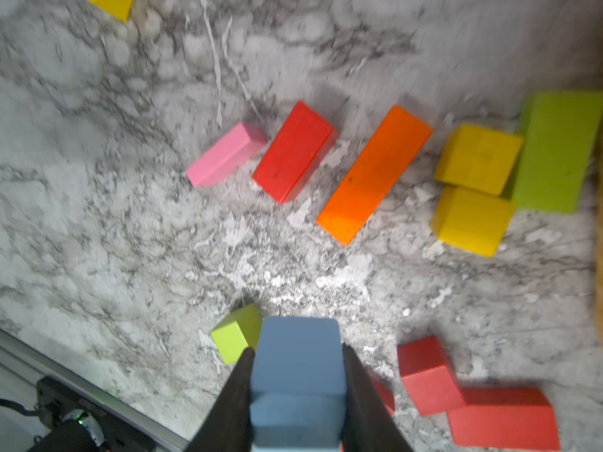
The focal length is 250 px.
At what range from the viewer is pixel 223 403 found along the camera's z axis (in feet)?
0.225

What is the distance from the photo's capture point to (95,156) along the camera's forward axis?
26.3cm

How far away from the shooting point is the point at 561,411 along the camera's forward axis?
0.175m

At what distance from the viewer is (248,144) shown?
0.181m

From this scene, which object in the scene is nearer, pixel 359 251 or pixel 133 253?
pixel 359 251

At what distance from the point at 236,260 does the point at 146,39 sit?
204 mm

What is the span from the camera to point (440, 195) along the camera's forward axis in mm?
175

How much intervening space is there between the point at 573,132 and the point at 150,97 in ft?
1.014

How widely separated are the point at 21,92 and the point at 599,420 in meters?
0.585

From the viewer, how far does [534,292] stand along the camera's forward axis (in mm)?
168

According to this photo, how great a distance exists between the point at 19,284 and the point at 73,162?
0.201 meters

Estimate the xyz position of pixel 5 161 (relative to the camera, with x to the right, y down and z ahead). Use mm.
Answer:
(-370, -75, 309)

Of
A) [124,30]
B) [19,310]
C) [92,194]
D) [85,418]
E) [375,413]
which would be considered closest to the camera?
[375,413]

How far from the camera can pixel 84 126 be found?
26.1cm

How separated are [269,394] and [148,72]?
0.887 feet

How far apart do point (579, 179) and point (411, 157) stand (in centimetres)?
8.7

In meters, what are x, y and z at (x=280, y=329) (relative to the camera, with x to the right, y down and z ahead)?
(-0.007, 0.033, 0.087)

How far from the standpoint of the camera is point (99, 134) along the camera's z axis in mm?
257

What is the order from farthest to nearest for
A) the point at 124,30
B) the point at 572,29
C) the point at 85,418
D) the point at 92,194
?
the point at 85,418
the point at 92,194
the point at 124,30
the point at 572,29

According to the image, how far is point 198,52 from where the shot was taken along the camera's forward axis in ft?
0.691

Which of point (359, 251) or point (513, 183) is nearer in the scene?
point (513, 183)

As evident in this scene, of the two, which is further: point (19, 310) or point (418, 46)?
point (19, 310)

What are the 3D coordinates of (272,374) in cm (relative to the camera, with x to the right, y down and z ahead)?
(-0.9, 4.0, 7.5)
